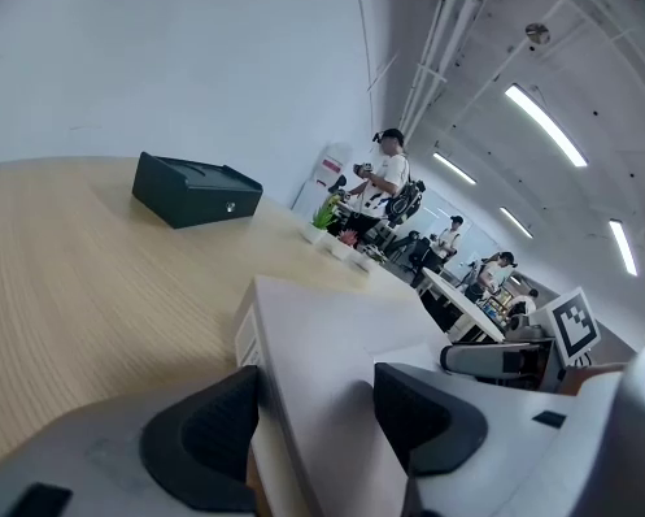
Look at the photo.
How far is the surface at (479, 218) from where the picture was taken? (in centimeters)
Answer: I'd say 432.6 cm.
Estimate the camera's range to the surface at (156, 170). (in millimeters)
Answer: 239 mm.
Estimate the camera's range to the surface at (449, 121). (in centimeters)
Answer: Its depth is about 342.9 cm.
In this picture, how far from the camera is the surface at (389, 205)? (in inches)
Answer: 66.2 in, roughly.
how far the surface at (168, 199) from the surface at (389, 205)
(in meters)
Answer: Just about 1.701 m.
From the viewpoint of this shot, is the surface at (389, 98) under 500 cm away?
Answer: Yes
